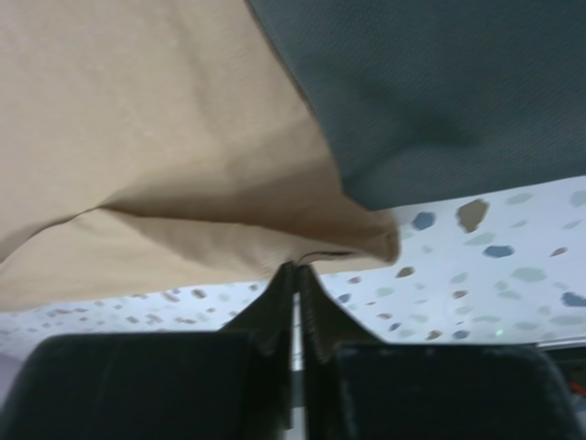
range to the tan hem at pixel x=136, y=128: 19.5 cm.
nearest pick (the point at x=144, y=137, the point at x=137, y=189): The point at x=144, y=137.
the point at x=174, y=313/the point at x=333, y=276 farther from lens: The point at x=174, y=313.
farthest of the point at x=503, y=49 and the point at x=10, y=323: The point at x=10, y=323.
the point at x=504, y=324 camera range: 27.4 cm.
